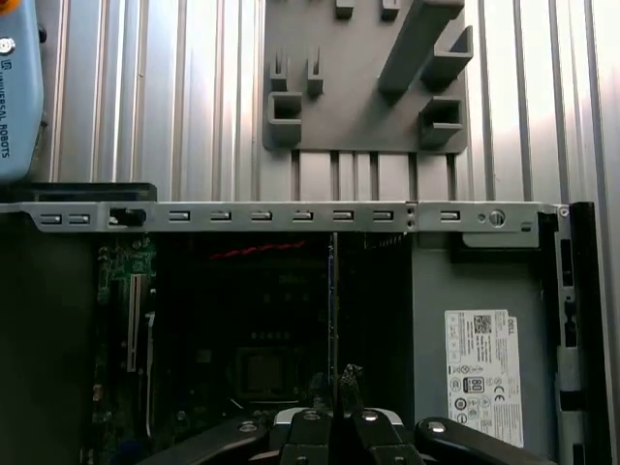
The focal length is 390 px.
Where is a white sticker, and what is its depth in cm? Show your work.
Position in the image: (480, 372)
Edges: (446, 379), (519, 377)
Size in the image = √((519 - 446)² + (379 - 377)²) = 73 px
True size ≈ 4.2 cm
Distance from the camera = focal length × true size / size in the image = 390 × 4.2 / 73 = 22.4 cm
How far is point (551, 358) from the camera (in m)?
0.22
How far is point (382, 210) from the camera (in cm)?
21.2
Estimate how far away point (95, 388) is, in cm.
34.4
